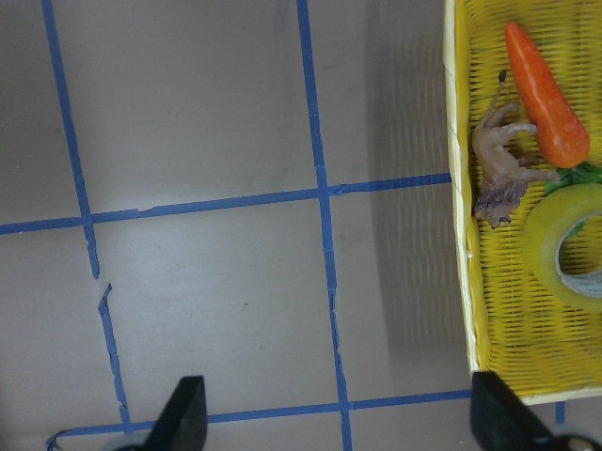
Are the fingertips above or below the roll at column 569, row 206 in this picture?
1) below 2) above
1
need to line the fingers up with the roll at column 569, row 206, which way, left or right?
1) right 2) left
1
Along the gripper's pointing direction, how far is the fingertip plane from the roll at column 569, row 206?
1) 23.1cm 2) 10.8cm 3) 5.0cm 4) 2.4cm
1
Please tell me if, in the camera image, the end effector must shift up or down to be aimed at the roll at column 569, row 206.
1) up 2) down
1
